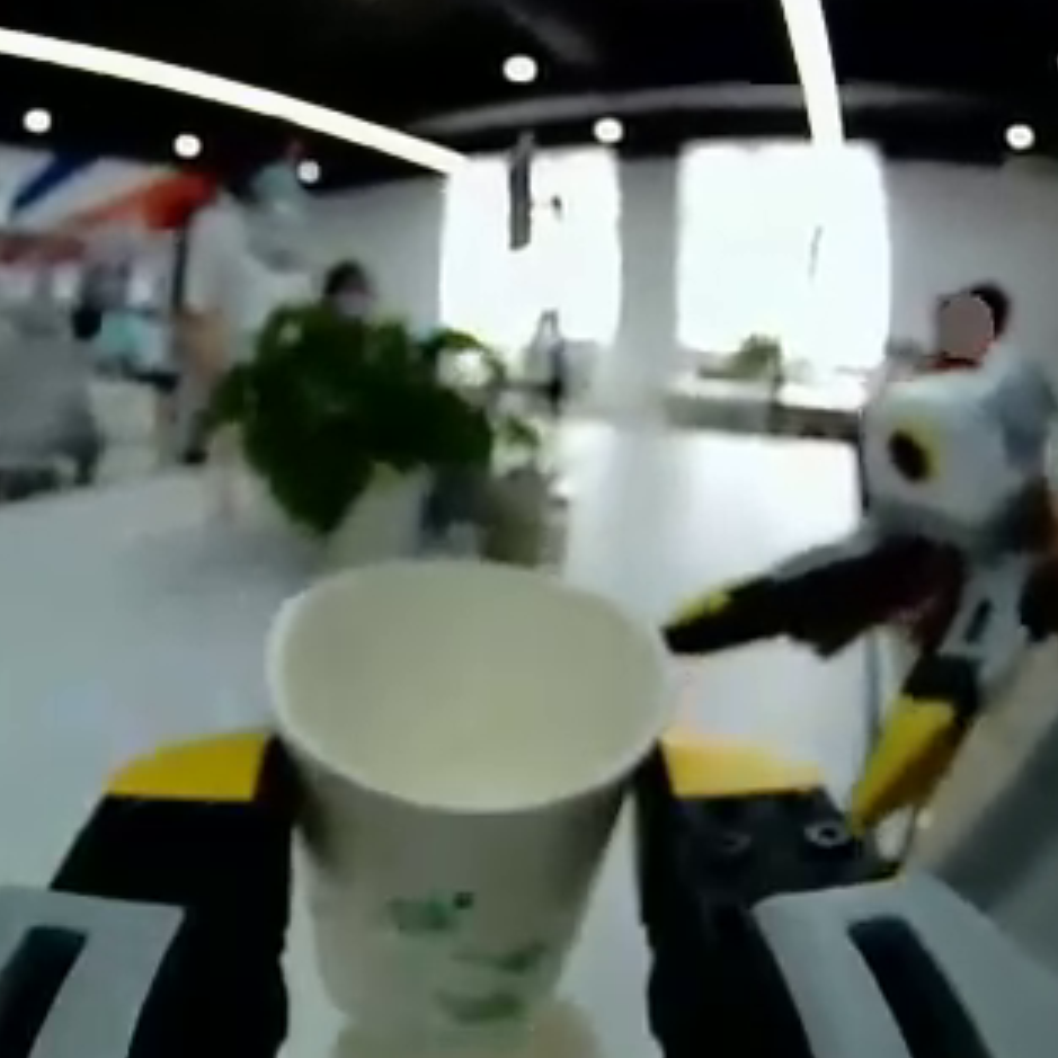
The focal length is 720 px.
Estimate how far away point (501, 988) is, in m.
0.097
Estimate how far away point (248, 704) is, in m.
0.511
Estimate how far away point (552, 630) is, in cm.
12.6
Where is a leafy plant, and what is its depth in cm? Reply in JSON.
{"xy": [339, 393], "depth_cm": 73.8}
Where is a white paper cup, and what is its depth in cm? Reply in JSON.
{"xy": [464, 704], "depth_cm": 12.6}
